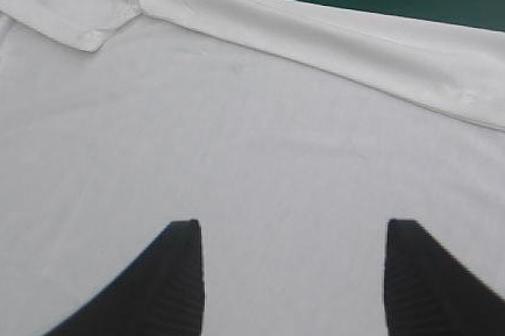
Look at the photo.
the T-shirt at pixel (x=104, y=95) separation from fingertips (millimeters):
428
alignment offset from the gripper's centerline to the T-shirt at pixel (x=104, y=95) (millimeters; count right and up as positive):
[-162, -97]
